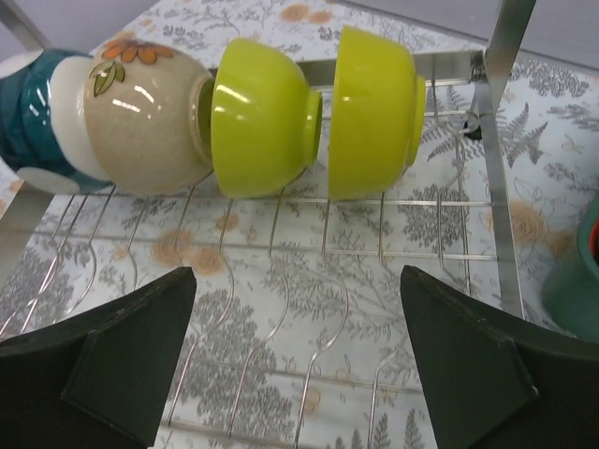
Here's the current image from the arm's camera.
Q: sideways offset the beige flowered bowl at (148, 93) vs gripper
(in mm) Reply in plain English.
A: Just about 95 millimetres to the left.
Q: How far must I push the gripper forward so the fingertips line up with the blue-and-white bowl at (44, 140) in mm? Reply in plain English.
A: 126 millimetres or so.
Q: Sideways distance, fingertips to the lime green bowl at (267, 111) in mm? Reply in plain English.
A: It comes to 19 millimetres to the left.
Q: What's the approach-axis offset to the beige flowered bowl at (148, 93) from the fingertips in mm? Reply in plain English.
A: About 133 millimetres.
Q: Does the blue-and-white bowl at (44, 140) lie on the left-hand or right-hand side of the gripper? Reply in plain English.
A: Easy: left.
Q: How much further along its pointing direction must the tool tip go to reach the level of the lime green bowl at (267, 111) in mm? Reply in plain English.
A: Looks like 116 millimetres.
